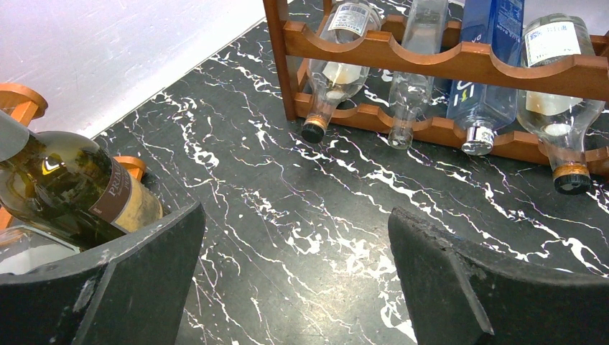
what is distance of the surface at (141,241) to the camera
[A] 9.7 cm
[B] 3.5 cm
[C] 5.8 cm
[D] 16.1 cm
A
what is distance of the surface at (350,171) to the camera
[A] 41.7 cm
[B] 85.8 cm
A
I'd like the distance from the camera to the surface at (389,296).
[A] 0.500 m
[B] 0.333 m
B
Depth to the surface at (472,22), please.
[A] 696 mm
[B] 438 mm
B
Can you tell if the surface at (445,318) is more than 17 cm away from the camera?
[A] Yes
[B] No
B
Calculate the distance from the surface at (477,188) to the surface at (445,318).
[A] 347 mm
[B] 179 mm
A
